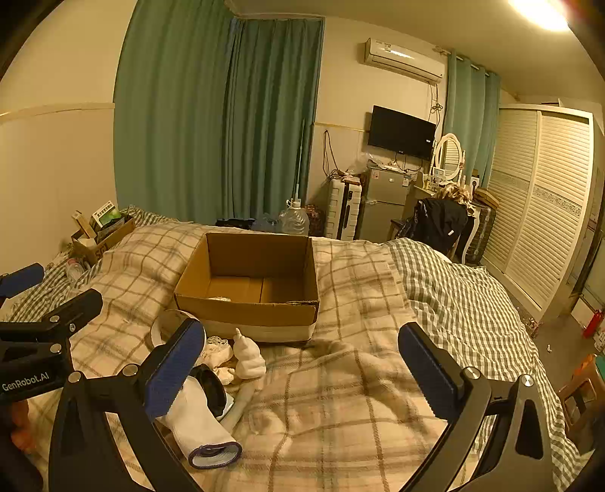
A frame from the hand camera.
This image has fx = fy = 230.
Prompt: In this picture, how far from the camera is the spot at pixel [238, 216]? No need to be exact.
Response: 259 centimeters

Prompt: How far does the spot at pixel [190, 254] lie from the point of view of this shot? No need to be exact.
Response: 51 centimeters

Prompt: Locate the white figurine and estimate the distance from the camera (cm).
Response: [247, 358], 31 centimeters

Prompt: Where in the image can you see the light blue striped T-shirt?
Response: Not in this picture

